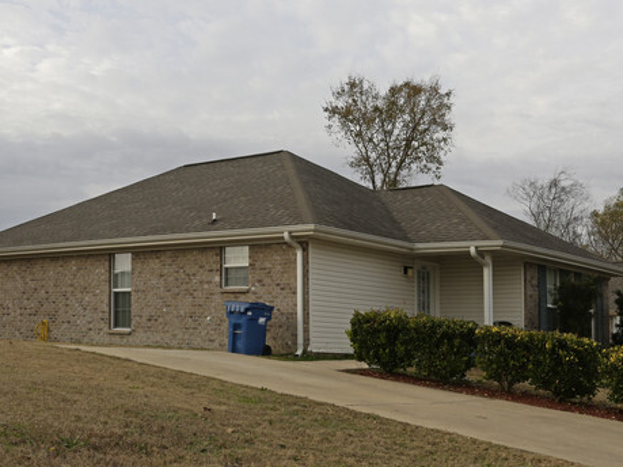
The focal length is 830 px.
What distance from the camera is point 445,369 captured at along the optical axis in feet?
46.0

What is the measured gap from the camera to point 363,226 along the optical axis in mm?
19634

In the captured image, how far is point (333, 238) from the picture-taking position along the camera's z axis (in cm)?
1807

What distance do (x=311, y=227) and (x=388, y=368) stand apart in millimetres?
3777

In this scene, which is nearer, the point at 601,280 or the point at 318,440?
the point at 318,440

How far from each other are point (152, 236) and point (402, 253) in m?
6.09

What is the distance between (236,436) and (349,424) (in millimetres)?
1802

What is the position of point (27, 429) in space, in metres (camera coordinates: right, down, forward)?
(-2.64, 1.83, 7.63)

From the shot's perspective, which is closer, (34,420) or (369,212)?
(34,420)

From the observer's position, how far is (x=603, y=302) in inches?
1054

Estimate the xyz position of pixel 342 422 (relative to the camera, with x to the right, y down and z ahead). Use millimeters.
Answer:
(373, 2267, 9912)

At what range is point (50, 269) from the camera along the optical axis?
73.2 feet

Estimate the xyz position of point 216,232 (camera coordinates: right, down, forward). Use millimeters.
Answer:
(-2152, -15, 18667)

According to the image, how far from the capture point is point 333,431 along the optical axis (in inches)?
371

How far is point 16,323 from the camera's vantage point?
23049 millimetres

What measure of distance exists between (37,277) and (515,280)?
504 inches

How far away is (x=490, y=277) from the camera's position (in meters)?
19.6

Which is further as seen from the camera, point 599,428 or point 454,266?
point 454,266

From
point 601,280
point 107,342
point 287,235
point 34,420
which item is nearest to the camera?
point 34,420

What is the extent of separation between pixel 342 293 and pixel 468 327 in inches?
205

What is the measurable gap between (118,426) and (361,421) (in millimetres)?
3176

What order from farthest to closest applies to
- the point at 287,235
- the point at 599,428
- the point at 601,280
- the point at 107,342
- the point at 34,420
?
the point at 601,280 → the point at 107,342 → the point at 287,235 → the point at 599,428 → the point at 34,420

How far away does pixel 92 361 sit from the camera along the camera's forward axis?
42.4ft
